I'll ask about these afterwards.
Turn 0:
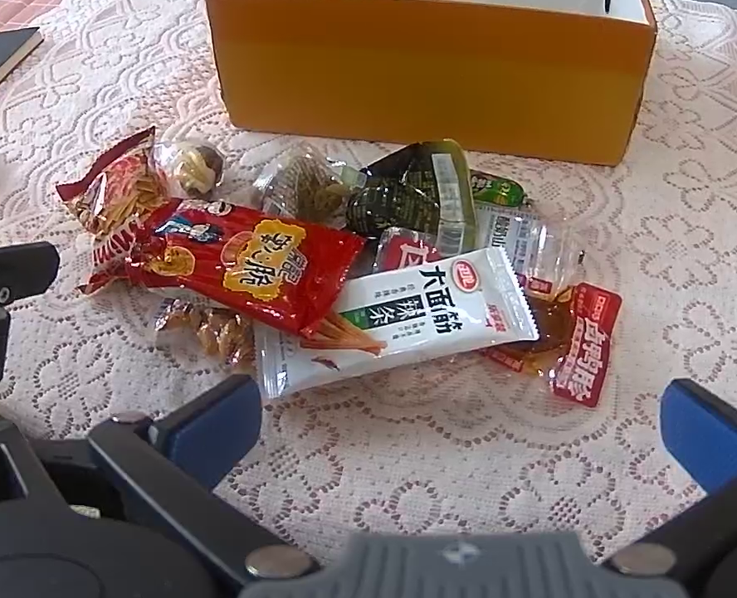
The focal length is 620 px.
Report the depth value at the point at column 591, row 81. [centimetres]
~35.4cm
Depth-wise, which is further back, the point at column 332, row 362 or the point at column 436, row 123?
the point at column 436, row 123
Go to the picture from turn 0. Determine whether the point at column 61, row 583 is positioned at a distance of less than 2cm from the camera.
no
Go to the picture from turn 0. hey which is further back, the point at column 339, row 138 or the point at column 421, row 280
the point at column 339, row 138
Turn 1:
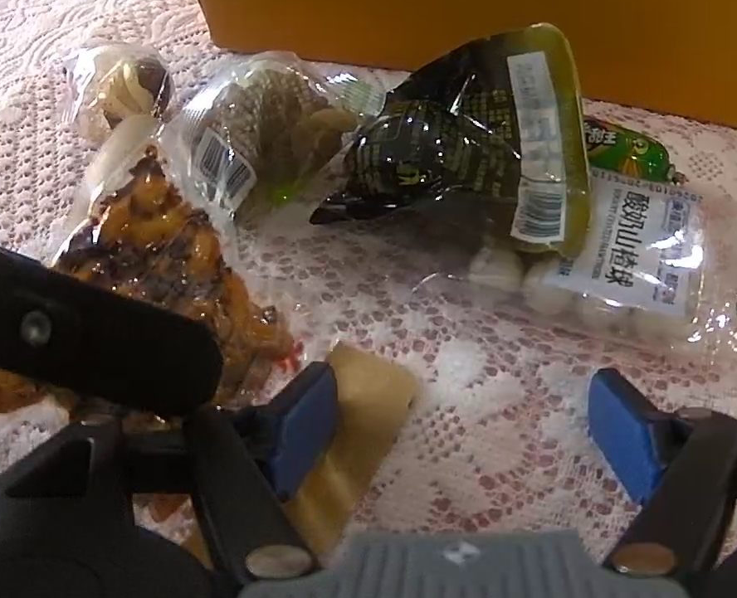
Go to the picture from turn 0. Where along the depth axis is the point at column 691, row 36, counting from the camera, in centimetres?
~51.1cm
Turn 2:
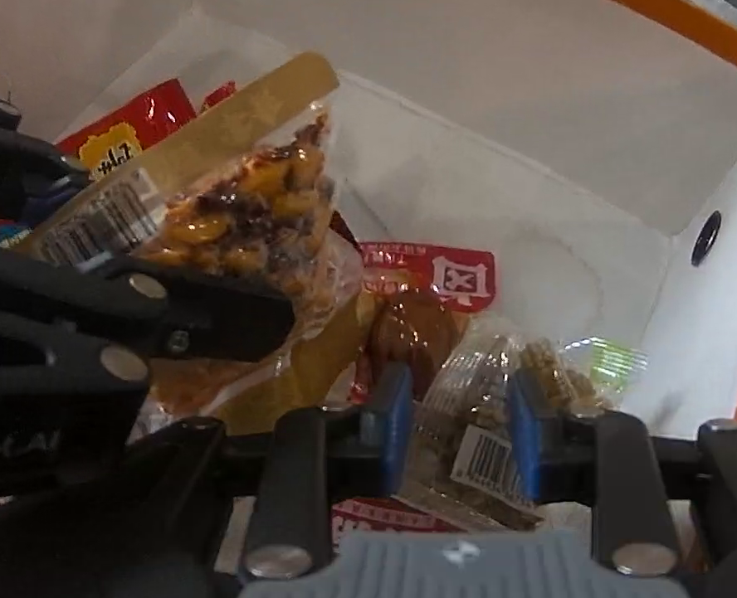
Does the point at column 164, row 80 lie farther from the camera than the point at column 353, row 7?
yes
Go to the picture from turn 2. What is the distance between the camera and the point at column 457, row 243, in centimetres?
~24.5cm
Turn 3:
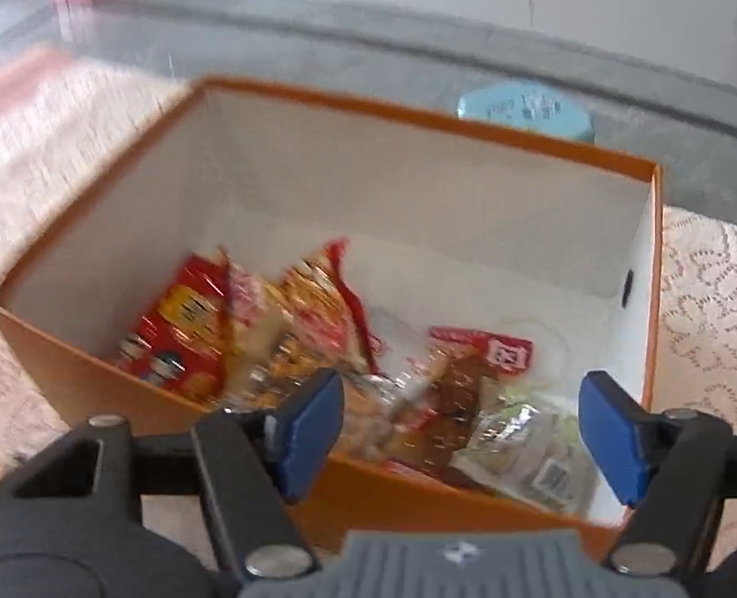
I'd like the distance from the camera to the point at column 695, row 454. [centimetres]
~7.5cm
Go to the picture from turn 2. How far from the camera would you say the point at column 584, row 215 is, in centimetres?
~24.7cm
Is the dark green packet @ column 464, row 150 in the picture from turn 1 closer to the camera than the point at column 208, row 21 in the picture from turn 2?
yes
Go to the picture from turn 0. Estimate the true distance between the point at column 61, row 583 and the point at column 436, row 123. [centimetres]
~39.3cm
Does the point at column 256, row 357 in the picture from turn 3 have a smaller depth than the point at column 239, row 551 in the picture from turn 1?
no
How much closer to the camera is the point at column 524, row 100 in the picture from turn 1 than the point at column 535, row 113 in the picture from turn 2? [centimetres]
5.2cm
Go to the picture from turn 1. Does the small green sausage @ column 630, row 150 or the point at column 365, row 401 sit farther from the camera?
the small green sausage @ column 630, row 150
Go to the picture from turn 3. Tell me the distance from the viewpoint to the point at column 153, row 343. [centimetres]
~35.4cm
